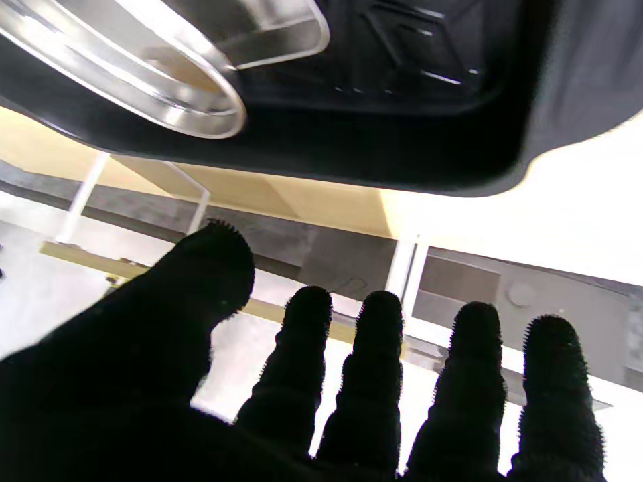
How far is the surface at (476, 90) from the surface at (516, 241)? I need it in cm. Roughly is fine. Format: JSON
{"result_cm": 24}
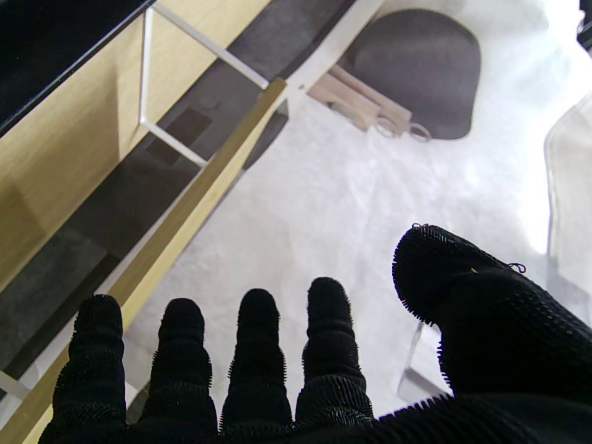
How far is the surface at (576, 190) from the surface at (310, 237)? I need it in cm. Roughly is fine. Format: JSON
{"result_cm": 65}
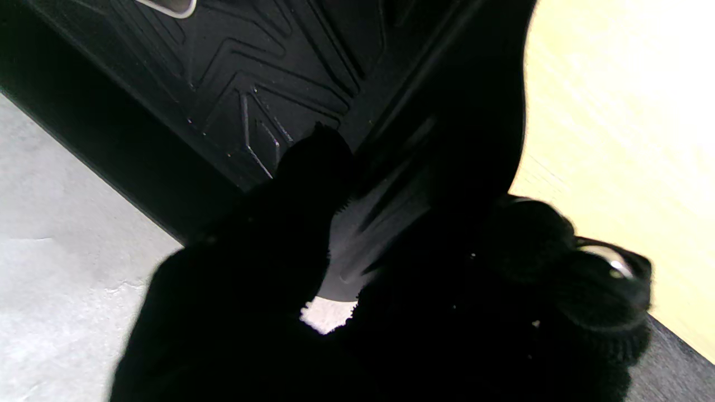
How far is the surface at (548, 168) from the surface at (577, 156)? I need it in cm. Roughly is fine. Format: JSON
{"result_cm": 3}
